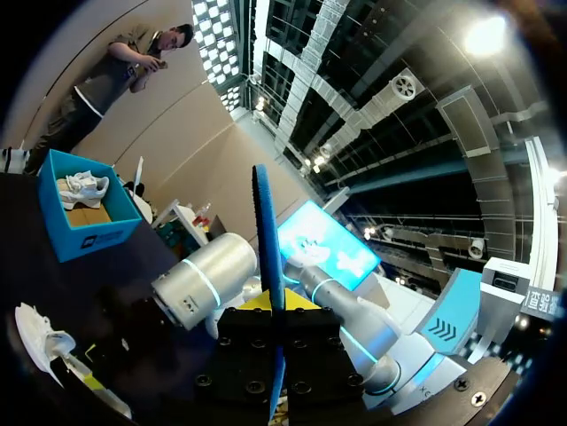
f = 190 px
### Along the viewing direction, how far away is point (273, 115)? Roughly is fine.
655 cm

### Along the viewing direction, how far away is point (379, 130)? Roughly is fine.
406 cm

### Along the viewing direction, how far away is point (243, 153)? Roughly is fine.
238 cm

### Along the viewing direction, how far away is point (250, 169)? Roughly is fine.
235 cm

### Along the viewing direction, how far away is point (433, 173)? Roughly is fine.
325 cm

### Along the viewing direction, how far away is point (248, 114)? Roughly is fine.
731 cm

